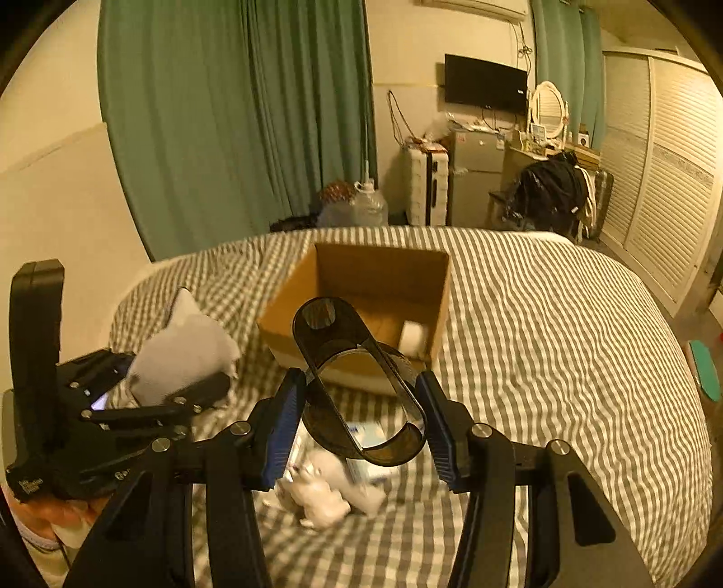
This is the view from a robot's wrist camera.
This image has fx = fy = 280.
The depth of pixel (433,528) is nineteen centimetres.
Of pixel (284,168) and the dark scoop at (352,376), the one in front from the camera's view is the dark scoop at (352,376).
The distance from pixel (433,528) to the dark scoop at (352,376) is twenty-one centimetres.
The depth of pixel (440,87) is one hundred fifty-six centimetres.
